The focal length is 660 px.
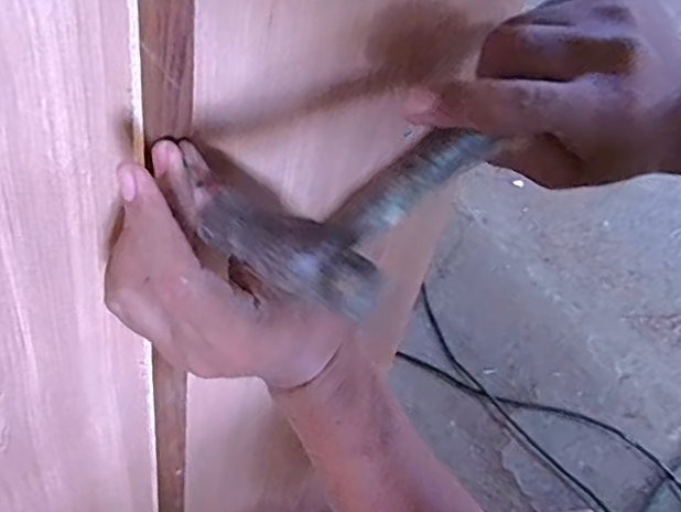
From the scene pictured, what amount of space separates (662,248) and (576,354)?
1.382 ft

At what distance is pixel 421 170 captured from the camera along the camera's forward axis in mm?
279

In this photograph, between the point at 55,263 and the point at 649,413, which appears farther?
the point at 649,413

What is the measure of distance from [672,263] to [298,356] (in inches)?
47.09

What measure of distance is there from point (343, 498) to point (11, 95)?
0.257 m

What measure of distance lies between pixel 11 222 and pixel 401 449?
0.232 m

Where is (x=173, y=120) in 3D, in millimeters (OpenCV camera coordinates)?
(-77, -62, 300)

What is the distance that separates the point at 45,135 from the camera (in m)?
0.286

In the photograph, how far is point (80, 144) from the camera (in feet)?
0.976

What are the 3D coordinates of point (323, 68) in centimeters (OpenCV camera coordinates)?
(-1.0, -9.6, 34.9)

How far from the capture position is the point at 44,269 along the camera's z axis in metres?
0.330

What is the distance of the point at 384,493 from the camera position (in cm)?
34.1

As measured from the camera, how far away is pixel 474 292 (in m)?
1.112

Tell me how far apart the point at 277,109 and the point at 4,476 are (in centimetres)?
30.9

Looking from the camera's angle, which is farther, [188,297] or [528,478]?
[528,478]

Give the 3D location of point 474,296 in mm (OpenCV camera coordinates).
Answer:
(214, 68, 1105)

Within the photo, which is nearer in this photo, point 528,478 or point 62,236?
point 62,236

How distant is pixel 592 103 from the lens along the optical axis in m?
0.307

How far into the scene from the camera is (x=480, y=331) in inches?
41.22

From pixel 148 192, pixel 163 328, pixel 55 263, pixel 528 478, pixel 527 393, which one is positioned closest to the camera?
pixel 148 192

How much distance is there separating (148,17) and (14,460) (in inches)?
12.34

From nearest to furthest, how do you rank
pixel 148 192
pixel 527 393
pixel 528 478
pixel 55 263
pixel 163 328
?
pixel 148 192
pixel 163 328
pixel 55 263
pixel 528 478
pixel 527 393

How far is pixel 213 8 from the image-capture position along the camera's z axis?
293mm
